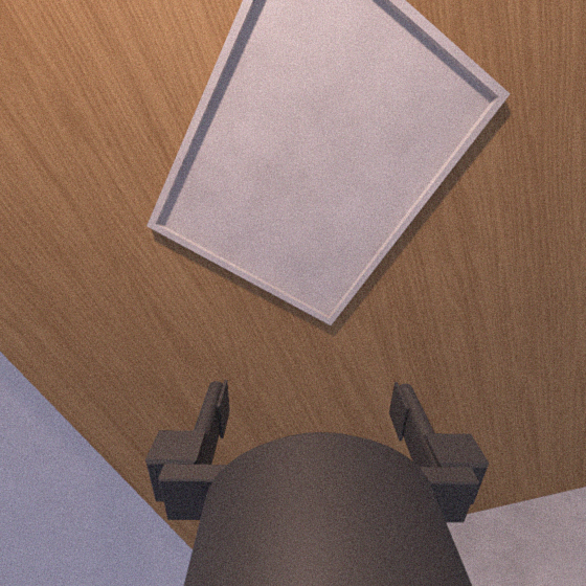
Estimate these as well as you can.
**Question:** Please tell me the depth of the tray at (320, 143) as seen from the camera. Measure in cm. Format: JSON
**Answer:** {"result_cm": 34.3}

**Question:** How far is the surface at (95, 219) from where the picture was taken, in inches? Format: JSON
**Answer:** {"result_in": 14.9}

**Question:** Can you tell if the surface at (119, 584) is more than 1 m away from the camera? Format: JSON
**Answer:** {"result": true}

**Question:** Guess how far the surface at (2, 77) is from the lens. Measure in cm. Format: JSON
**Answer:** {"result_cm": 31.6}

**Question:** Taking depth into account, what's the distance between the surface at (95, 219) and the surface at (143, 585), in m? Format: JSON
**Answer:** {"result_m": 2.692}

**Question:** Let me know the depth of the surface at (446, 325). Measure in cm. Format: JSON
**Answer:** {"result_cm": 44.8}

